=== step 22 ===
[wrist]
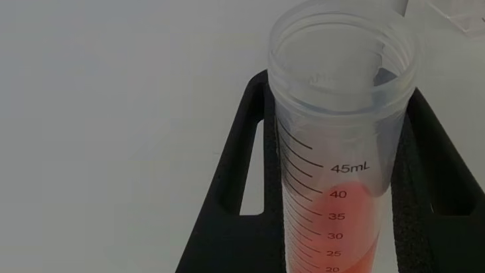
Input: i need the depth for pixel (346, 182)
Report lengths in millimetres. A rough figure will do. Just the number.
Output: 107
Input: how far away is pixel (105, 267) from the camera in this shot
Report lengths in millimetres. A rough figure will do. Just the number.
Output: 334
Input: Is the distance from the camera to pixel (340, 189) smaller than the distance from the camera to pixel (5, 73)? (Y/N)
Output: Y
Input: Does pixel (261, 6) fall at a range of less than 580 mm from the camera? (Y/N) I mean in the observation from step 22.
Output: Y
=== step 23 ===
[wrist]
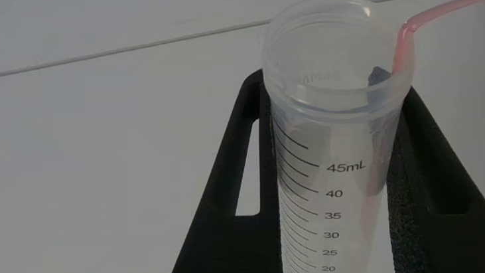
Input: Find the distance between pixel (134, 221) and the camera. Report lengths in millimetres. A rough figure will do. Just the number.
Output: 418
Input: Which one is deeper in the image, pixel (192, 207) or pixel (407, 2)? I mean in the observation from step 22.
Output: pixel (407, 2)
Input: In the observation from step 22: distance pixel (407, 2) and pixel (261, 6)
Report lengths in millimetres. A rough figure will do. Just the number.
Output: 201
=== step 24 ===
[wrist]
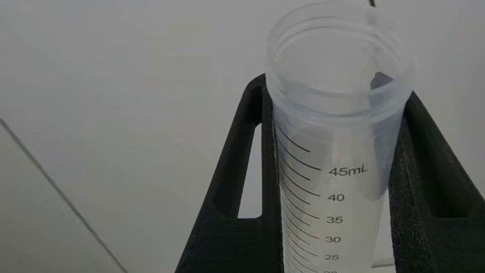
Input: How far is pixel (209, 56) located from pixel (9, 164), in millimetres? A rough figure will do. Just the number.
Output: 326
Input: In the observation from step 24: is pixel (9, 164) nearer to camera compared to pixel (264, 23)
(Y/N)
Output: N
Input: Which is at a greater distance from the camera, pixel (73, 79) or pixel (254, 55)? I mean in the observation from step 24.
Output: pixel (73, 79)
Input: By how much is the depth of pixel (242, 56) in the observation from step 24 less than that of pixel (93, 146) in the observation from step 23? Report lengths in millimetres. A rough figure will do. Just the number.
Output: 71
